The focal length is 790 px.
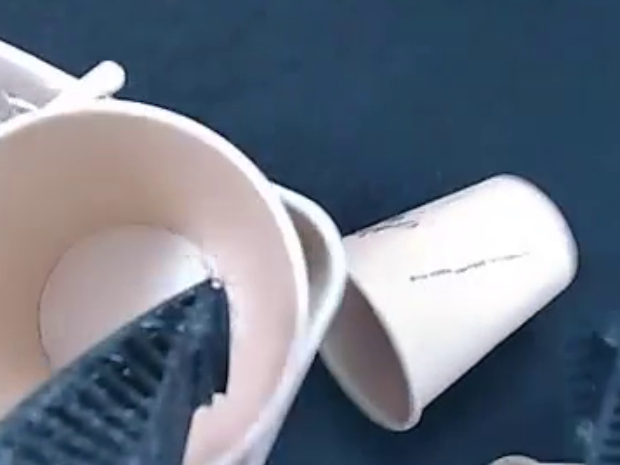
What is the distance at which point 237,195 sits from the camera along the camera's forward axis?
16.2 cm

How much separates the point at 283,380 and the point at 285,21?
21.8 centimetres

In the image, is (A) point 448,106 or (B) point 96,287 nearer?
(B) point 96,287

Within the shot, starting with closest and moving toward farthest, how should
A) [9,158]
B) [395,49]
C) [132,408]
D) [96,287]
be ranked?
[132,408]
[9,158]
[96,287]
[395,49]

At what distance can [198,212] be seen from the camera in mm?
192

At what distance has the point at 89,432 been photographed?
0.098 metres

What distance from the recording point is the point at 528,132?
13.96 inches

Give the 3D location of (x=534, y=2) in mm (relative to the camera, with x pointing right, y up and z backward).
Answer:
(102, 105, -360)

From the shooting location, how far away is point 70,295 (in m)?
0.212

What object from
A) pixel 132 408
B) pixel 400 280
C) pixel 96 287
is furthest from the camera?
pixel 400 280

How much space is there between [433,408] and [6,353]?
0.194 meters

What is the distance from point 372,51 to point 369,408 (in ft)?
0.494

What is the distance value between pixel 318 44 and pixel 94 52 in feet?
0.310

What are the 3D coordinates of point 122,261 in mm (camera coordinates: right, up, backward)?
(-52, -8, -216)

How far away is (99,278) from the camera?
8.44 inches

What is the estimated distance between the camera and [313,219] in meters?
0.169

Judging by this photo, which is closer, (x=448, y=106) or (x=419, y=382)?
(x=419, y=382)

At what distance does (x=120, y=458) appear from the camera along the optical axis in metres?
0.096

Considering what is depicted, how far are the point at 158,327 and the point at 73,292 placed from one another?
101mm

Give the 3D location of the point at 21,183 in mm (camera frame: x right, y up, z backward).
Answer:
(-60, 10, -163)

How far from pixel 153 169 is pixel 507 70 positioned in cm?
22.7

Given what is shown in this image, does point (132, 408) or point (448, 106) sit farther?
point (448, 106)

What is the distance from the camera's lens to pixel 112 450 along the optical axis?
0.317 ft
